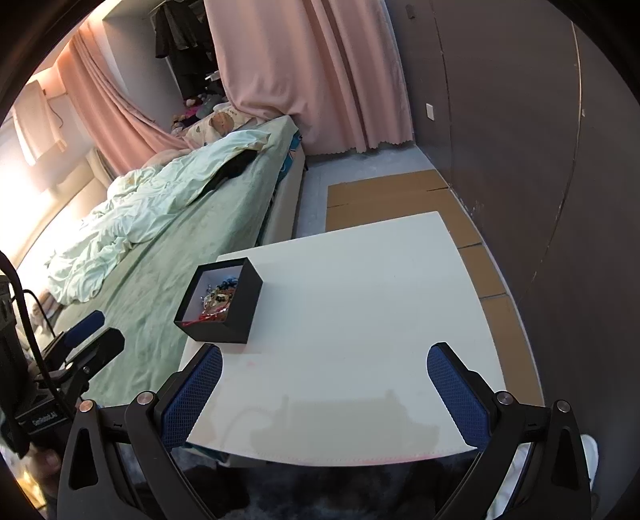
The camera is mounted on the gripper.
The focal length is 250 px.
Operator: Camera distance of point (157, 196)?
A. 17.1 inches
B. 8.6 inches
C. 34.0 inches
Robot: C.
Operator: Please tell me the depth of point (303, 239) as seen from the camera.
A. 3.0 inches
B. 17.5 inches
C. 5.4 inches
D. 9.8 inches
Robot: B.
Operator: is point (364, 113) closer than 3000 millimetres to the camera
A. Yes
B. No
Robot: A.
